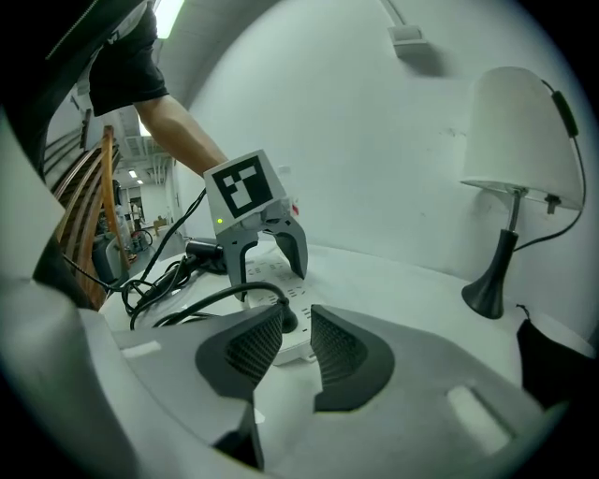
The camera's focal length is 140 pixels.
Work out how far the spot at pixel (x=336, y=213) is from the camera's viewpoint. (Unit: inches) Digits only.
15.4
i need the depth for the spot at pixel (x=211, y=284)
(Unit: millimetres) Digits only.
245
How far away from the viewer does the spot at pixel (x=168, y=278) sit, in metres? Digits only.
0.202
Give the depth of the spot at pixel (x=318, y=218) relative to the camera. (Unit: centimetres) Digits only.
43.3
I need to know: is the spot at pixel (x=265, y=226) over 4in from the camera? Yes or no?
Yes.
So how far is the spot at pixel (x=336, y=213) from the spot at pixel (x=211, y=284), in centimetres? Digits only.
35.2
